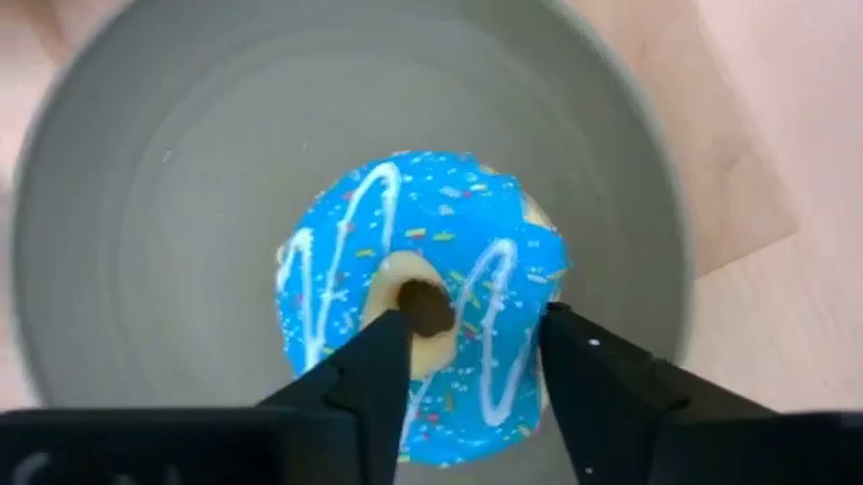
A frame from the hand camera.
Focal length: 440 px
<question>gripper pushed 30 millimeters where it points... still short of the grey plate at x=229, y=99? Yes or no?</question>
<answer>Yes</answer>
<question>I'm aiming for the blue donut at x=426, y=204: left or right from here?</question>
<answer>left</answer>
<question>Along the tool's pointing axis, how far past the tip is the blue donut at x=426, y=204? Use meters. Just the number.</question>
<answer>0.006</answer>
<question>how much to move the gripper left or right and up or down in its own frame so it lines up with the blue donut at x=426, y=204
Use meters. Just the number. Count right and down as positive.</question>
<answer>(-0.012, -0.028)</answer>
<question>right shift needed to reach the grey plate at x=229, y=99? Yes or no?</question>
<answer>No</answer>
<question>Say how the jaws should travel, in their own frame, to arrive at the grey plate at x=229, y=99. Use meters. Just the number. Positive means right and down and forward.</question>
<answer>(-0.077, -0.051, 0.053)</answer>
